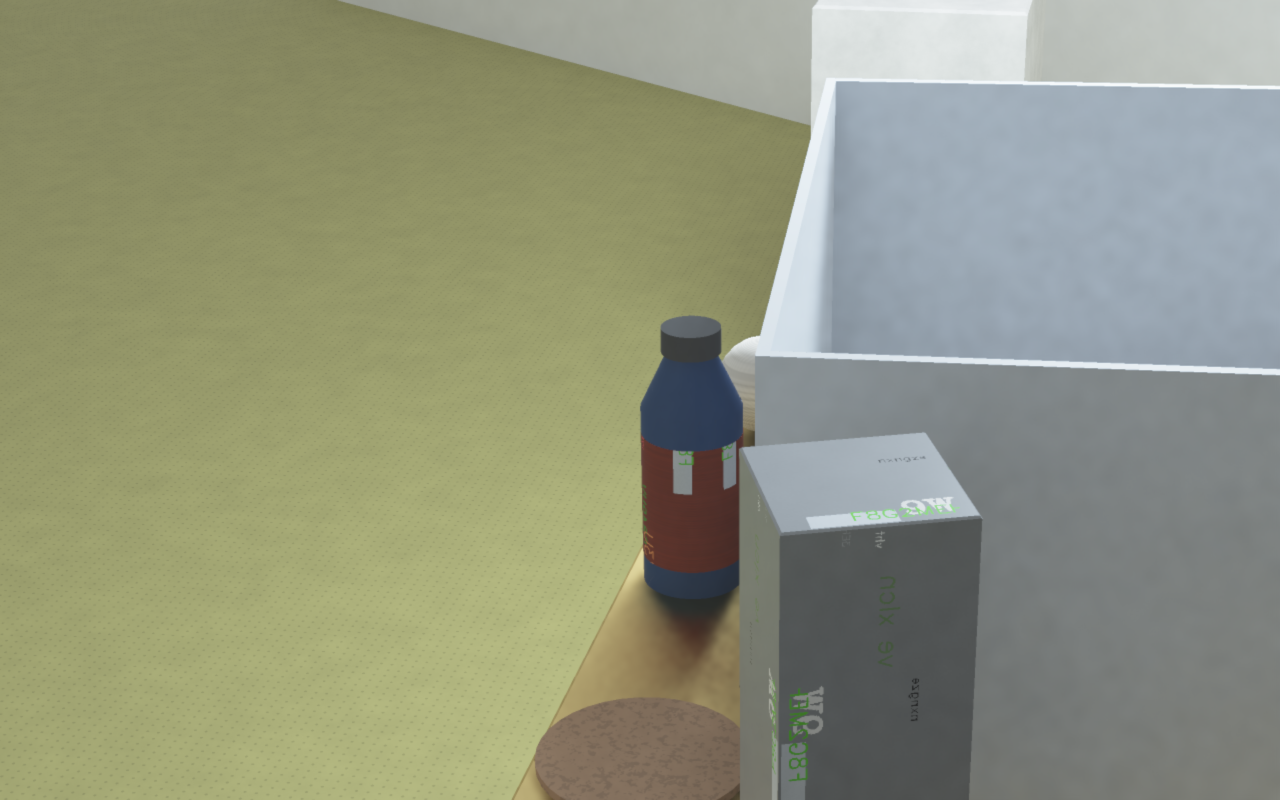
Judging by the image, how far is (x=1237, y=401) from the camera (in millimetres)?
786

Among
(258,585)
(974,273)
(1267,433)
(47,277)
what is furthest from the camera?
(47,277)

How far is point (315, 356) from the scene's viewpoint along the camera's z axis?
3493 mm

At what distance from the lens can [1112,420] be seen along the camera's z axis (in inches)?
31.35

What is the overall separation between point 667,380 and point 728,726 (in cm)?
18.1

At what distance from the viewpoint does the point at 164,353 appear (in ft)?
11.54

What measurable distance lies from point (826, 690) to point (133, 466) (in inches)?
99.99

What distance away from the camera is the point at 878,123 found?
1170mm

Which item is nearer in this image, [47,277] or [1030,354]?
[1030,354]

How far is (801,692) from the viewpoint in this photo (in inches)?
27.72

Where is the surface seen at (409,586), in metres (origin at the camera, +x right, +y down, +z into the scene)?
(-0.296, 0.239, 2.765)

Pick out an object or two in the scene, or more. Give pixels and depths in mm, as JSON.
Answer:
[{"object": "coaster", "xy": [640, 752], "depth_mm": 954}]

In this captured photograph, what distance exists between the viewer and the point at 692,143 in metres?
4.55

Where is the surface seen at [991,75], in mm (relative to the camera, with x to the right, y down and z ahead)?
(475, -438, 2913)

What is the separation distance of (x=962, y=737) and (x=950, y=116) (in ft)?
1.70

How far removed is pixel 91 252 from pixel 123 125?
85.7cm

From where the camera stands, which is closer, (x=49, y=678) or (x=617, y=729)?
(x=617, y=729)

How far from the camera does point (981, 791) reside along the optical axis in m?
0.87
